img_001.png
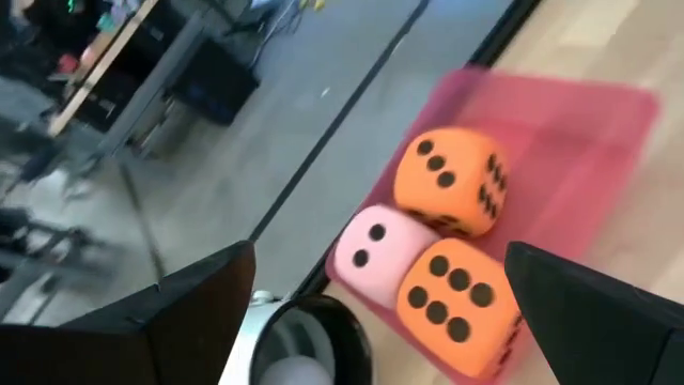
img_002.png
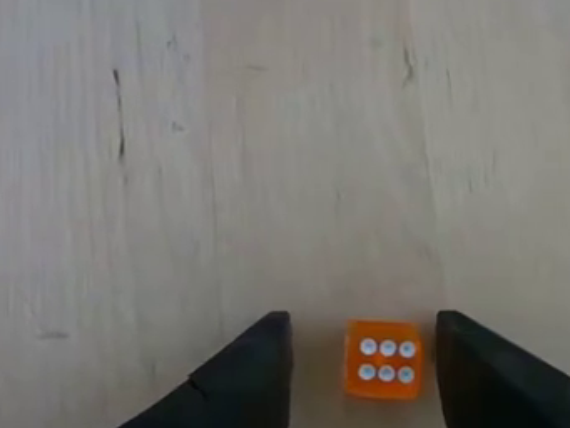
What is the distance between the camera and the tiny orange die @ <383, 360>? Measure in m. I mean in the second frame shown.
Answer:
Somewhere near 0.10 m.
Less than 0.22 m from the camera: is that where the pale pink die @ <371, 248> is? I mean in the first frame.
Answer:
no
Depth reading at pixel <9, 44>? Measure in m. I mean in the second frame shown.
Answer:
Somewhere near 0.13 m.
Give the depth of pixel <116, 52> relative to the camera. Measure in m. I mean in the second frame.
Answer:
Maybe 0.13 m.
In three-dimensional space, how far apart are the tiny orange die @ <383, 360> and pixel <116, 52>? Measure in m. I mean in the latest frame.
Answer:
It's about 0.09 m.
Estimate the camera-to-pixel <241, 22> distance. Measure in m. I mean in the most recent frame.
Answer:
Depth: 0.13 m.
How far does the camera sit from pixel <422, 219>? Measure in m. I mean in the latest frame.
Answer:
Around 0.12 m.
